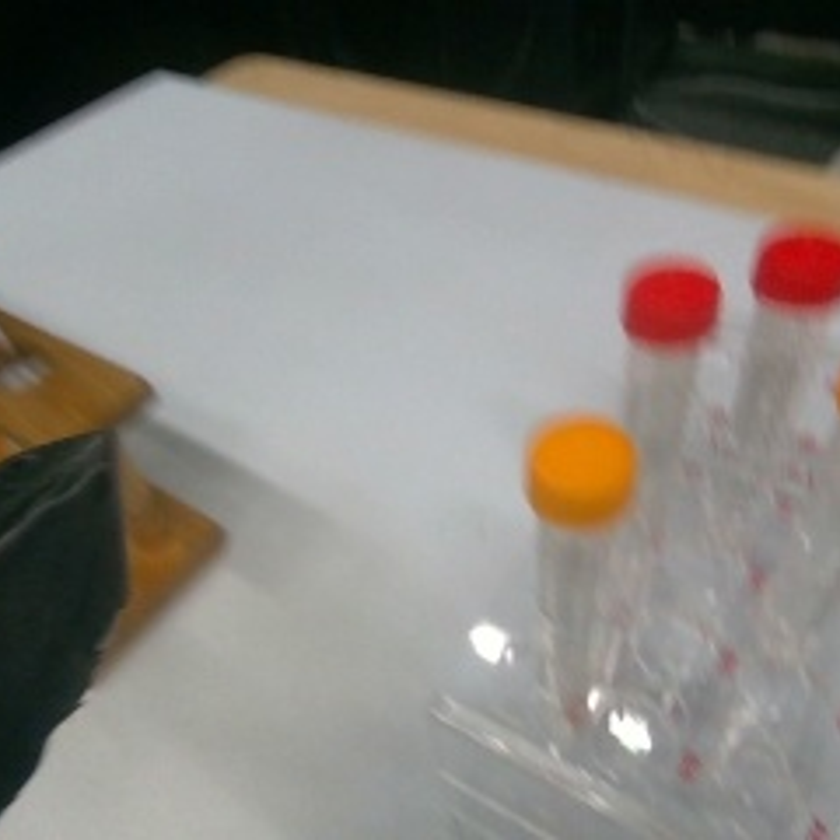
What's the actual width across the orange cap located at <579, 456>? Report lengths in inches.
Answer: 0.8 in
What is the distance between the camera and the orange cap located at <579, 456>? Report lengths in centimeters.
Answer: 14.2 cm
